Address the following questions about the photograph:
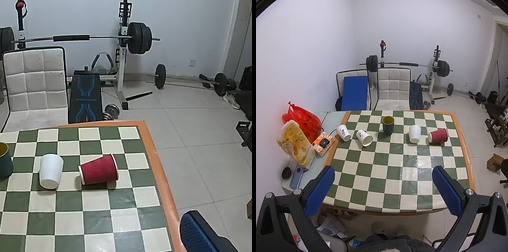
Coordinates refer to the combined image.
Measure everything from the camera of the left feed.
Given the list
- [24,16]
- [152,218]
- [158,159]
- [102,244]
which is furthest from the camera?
[24,16]

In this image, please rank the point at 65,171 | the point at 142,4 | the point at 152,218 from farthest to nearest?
the point at 142,4
the point at 65,171
the point at 152,218

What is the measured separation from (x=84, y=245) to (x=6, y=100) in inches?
86.00

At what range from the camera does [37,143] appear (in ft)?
2.706

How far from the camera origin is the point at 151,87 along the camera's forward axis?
2.835 meters

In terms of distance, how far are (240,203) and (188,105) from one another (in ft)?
4.388

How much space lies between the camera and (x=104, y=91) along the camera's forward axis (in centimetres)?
262.7

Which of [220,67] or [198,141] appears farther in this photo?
[220,67]

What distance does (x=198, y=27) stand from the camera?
103.64 inches

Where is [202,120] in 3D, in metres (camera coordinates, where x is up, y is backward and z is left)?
(0.067, -2.420, -0.841)

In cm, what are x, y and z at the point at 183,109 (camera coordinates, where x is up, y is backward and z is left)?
(19.0, -254.6, -65.8)

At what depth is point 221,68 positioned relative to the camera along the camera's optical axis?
121.87 inches

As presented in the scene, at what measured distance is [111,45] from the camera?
2.491 m

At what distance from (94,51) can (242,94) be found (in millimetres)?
2021

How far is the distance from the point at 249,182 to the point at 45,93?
181.2 cm

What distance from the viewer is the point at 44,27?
7.079 ft

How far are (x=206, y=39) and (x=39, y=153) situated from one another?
2732 millimetres

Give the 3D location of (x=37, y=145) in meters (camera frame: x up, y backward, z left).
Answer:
(-0.072, -0.813, 0.326)

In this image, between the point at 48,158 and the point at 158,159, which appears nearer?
the point at 48,158

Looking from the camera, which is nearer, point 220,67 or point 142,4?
point 142,4

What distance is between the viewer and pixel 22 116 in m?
1.419

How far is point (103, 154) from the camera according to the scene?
32.45 inches

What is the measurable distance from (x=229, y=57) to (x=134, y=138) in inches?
106.71
